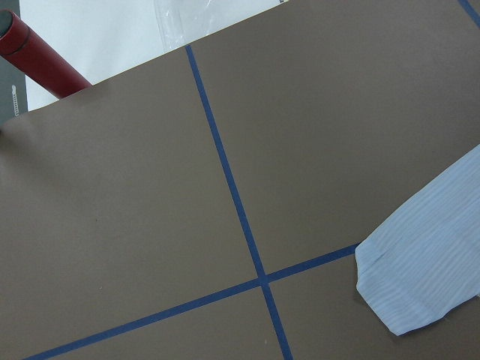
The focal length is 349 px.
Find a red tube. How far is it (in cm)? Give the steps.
Pixel: (41, 61)
Endpoints: (23, 72), (48, 45)
Size in pixels = sqrt((48 - 23)^2 + (72 - 45)^2) = 37 px
Physical size: about 6.0 cm
Depth = focal length * physical size / size in pixels = 349 * 6.0 / 37 = 56.6 cm
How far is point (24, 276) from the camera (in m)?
0.517
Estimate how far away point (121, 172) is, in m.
0.535
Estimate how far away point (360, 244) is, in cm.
42.3
